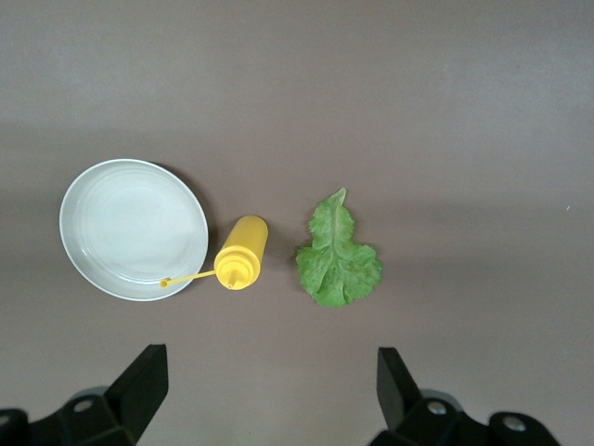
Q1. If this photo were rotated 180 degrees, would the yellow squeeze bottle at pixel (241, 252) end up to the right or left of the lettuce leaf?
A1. right

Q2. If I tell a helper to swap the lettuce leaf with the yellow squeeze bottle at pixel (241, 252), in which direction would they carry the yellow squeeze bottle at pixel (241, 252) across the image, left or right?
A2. right

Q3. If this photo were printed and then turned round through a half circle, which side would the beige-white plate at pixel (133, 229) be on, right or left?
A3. right

